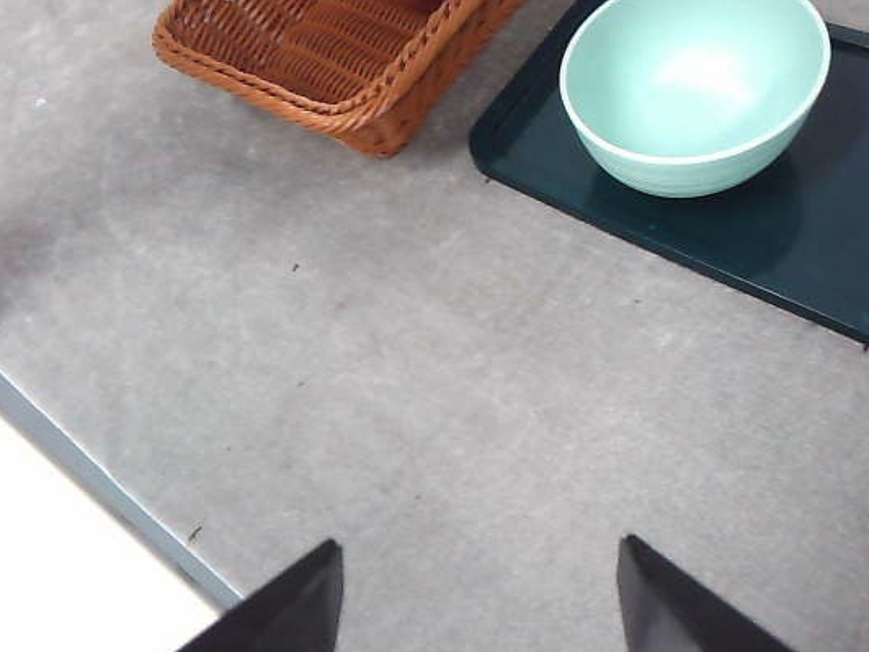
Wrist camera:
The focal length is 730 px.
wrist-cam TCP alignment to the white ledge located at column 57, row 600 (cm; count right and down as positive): -21.5, 16.7
